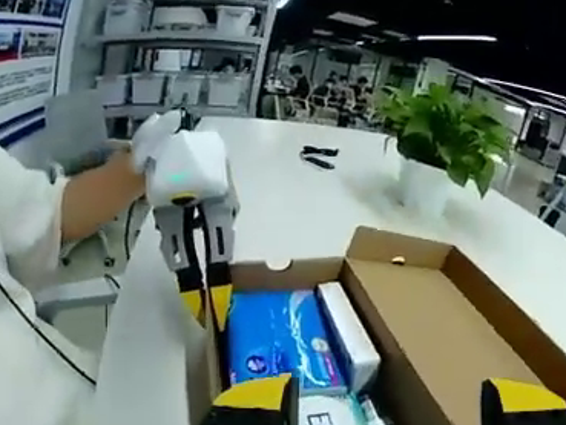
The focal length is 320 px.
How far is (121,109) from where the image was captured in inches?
86.69

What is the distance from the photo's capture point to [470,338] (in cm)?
26.6

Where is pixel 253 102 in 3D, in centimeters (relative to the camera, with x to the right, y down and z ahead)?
(-25.0, -80.7, 230.5)

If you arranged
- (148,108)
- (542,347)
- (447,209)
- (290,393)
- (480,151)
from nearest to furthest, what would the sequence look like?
(290,393)
(542,347)
(480,151)
(447,209)
(148,108)

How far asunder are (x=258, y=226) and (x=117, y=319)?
1.061 feet

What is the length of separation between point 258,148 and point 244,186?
1.335ft

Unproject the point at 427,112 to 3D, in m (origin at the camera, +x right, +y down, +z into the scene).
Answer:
(0.315, -0.235, 0.661)

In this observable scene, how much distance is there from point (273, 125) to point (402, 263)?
136.3cm

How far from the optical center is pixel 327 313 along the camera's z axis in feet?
1.030

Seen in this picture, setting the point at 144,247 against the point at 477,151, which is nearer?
the point at 144,247

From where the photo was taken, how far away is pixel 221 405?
8.6cm

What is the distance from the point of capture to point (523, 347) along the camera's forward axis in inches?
9.67

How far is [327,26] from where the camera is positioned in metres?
4.946

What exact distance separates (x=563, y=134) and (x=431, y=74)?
2.515m

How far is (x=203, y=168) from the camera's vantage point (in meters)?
0.255

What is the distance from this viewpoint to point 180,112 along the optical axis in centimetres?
26.0

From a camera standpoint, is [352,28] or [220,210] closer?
[220,210]

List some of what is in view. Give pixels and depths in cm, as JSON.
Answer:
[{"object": "blue pack", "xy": [269, 336], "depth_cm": 28.3}, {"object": "carton", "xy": [350, 335], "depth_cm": 28.0}, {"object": "potted plant", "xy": [442, 146], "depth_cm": 65.1}, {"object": "box", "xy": [213, 362], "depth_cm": 23.9}]
